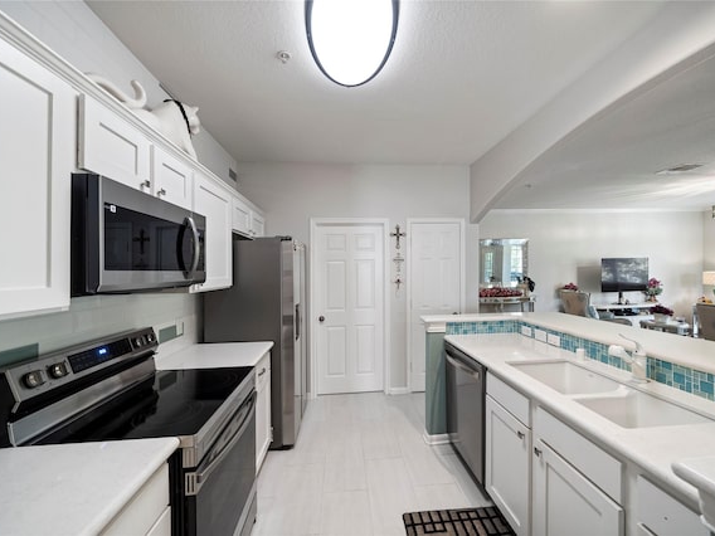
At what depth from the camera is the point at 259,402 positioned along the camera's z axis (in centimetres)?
225

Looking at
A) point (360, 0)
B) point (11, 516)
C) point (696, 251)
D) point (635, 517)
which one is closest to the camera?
point (11, 516)

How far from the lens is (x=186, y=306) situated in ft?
8.08

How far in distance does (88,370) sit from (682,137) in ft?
14.9

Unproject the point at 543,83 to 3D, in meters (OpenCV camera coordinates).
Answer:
(1.27, -1.26, 2.10)

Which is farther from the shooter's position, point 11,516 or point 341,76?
point 341,76

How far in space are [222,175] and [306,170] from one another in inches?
37.3

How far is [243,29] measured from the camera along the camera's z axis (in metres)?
1.65

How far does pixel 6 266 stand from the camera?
83 cm

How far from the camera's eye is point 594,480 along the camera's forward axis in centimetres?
110

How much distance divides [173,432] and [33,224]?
2.64 ft

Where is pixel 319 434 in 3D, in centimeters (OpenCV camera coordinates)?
(-35, 152, 285)

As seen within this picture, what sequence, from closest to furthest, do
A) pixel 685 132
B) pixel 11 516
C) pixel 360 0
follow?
pixel 11 516
pixel 360 0
pixel 685 132

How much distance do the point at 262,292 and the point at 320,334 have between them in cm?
135

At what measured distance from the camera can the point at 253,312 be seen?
2592mm

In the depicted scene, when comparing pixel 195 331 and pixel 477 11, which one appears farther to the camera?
pixel 195 331

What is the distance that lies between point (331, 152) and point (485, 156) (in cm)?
171

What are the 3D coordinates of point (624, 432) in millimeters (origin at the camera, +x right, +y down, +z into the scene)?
(922, 565, 1051)

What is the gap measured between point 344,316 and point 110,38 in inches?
118

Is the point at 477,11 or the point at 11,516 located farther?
the point at 477,11

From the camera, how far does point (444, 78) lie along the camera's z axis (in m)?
2.04

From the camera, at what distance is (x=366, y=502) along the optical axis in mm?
2011

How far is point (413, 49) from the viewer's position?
69.7 inches
